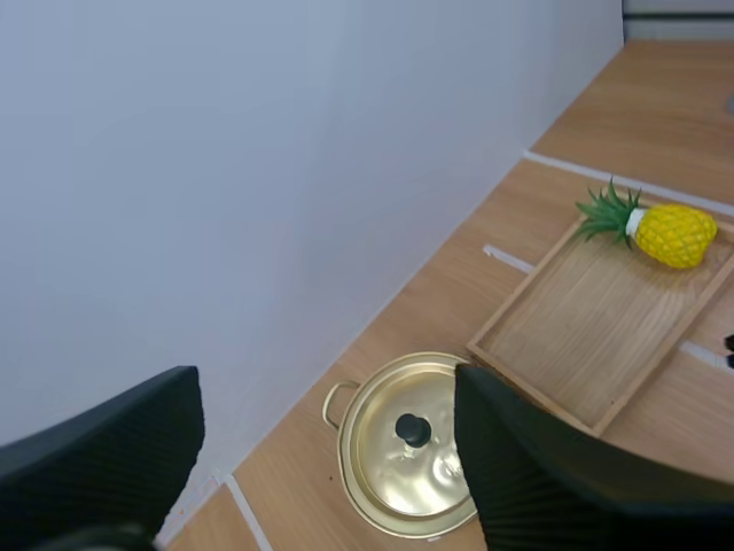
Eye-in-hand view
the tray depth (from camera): 471 mm.
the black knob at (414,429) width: 33 mm.
